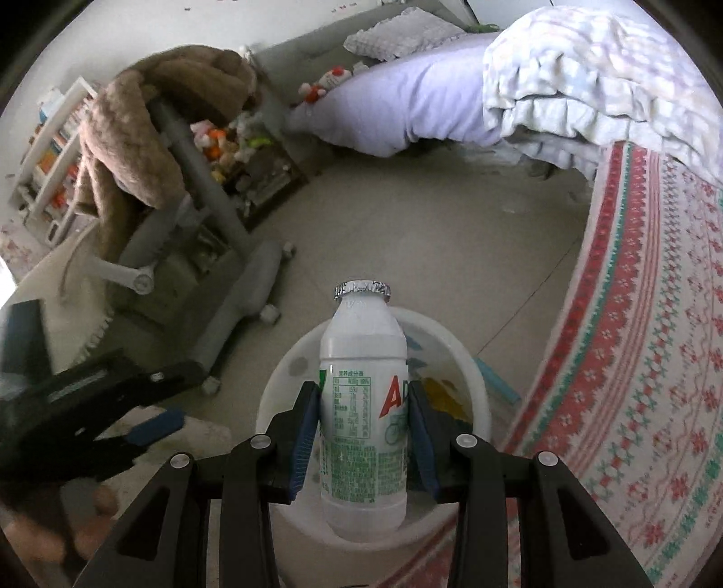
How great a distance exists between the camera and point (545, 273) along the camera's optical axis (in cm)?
46.1

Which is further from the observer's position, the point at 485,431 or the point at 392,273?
the point at 392,273

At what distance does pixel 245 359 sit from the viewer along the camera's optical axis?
0.786 m

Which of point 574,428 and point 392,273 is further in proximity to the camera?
point 392,273

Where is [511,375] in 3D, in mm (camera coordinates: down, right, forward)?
(92, 242, 404)

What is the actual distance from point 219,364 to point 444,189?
0.918 metres

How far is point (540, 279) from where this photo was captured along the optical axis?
0.461 meters

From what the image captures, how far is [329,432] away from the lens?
104 millimetres

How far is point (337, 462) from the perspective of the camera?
0.100 metres

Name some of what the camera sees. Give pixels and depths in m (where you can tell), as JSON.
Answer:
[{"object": "patterned red-and-green cover", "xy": [632, 362]}, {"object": "white drink bottle", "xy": [363, 407], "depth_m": 0.100}, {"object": "bin", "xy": [289, 362], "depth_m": 0.231}]

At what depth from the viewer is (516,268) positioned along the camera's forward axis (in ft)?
1.645

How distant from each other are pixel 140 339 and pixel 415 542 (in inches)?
65.64

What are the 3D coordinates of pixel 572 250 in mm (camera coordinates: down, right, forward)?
(-142, 436, 450)

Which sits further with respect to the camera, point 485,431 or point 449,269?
point 449,269

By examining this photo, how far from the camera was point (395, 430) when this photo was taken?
0.102m

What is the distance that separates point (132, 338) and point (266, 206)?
106.4cm

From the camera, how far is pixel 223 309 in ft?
2.704

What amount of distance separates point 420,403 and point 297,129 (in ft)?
4.661
